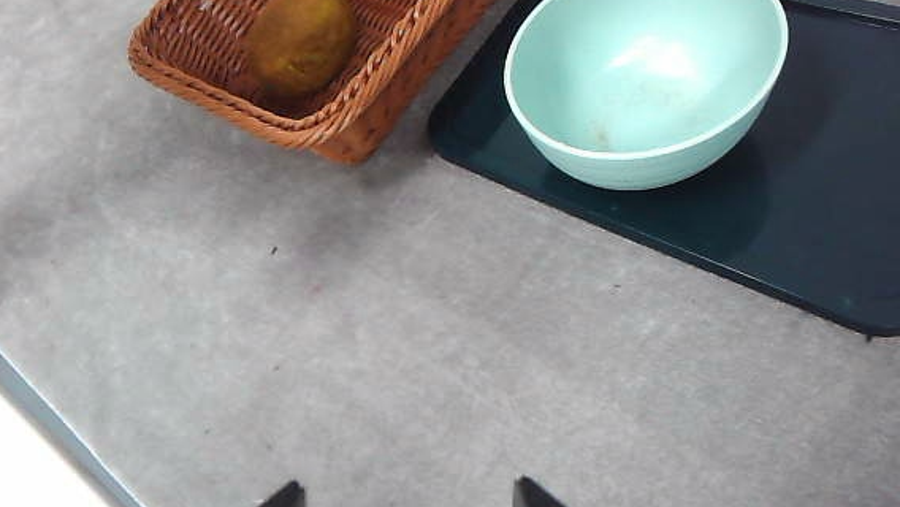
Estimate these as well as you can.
Q: A person stands in front of the camera, facing it. Which of their hands, right or left, is farther from the bowl at (645, 65)?
A: right B: left
A: A: right
Q: Relative to the bowl at (645, 65), is the camera's pointing error a rightward one?
A: no B: yes
A: A: no
